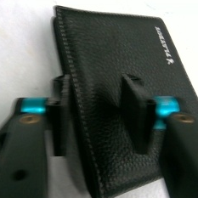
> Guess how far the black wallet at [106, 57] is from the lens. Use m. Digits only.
0.113
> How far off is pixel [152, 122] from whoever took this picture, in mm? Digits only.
86
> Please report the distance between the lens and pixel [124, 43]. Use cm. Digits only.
12.5
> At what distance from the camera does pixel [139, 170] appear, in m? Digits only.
0.097
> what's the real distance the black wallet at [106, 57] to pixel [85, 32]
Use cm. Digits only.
2.0
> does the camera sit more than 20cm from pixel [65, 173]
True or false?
false
